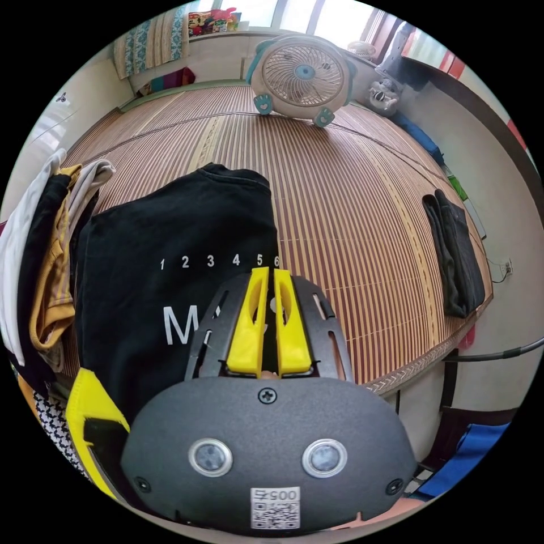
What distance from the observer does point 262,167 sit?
0.303 m

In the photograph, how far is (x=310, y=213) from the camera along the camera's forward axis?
28.5cm

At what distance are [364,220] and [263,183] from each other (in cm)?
23.1

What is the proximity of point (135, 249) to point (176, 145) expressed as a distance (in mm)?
349

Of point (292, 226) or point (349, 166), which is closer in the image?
point (292, 226)

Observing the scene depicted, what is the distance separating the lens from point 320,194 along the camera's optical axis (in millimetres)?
304

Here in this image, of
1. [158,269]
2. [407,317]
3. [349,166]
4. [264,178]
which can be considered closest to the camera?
[158,269]

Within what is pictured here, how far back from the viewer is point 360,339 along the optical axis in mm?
236

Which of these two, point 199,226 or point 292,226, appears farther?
point 292,226

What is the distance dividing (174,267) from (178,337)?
0.091 meters

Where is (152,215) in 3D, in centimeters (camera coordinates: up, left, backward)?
(9.0, 18.5, -18.9)

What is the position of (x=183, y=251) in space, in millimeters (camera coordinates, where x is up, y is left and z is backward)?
(31, 119, -188)

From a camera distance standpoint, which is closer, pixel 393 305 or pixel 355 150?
pixel 393 305

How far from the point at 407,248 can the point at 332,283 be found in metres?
0.245

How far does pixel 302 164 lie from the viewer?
0.325 meters

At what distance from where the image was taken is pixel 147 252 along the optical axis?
17.9 cm

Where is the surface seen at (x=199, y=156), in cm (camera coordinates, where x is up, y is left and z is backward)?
(27.8, 17.6, -28.8)

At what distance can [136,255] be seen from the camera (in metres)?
0.174

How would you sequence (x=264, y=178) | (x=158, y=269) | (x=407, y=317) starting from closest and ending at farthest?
1. (x=158, y=269)
2. (x=264, y=178)
3. (x=407, y=317)

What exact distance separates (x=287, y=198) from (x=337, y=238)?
0.123 meters

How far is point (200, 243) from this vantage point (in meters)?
0.193

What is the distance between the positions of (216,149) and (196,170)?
16.1cm

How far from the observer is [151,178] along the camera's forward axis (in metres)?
0.256
